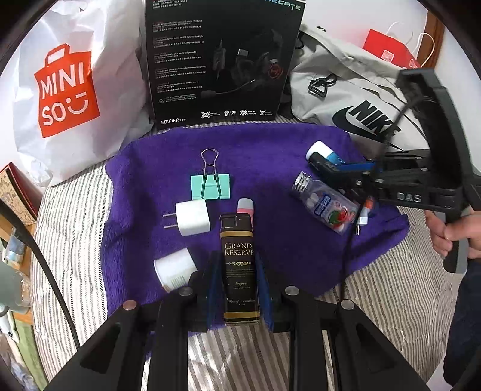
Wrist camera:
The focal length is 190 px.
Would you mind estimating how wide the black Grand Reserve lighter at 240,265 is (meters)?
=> 0.02 meters
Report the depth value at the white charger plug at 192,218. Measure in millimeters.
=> 155 millimeters
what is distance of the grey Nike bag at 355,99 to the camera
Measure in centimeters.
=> 21 centimeters
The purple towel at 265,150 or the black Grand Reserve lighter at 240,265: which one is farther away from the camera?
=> The purple towel
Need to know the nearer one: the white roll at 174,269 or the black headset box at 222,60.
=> The white roll
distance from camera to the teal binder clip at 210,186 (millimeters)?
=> 189 millimeters
